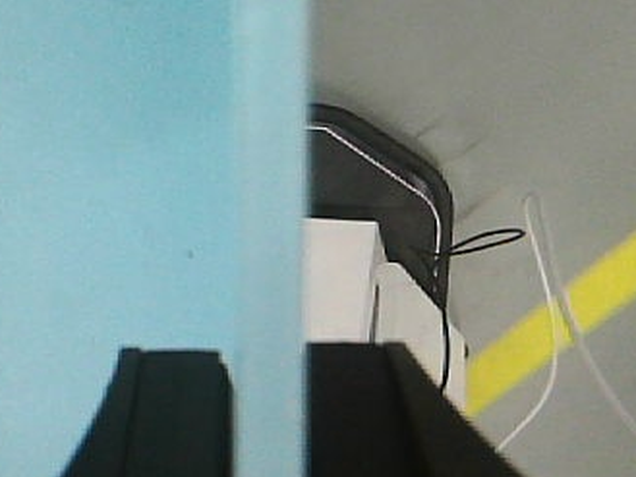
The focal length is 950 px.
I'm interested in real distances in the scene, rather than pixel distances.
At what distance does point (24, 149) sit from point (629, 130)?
0.870 m

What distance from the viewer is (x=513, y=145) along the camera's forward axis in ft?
3.120

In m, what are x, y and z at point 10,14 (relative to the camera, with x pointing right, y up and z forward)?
(-0.058, 0.042, 0.173)

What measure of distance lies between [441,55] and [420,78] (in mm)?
32

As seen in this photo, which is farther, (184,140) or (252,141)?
(184,140)

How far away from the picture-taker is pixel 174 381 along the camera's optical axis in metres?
0.102

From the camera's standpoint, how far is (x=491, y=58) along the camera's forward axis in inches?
37.47

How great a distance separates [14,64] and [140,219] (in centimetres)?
3.9

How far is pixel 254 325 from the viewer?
0.092 meters

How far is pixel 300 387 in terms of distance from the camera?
96mm

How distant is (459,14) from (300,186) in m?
0.917

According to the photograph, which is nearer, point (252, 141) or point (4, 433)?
point (252, 141)

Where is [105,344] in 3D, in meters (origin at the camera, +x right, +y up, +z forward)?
(-0.044, -0.022, 0.196)

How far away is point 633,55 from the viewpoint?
971 mm

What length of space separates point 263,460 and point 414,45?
92.3 cm

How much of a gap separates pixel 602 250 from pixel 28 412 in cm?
87.1

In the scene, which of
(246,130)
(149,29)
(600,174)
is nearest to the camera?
(246,130)

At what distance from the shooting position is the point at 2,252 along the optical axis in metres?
0.187

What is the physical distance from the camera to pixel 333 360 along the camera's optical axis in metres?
0.109

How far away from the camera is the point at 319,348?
0.367 ft

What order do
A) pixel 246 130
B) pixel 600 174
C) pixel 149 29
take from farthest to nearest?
pixel 600 174 > pixel 149 29 > pixel 246 130

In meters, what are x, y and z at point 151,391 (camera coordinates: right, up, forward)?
(-0.017, -0.016, 0.101)
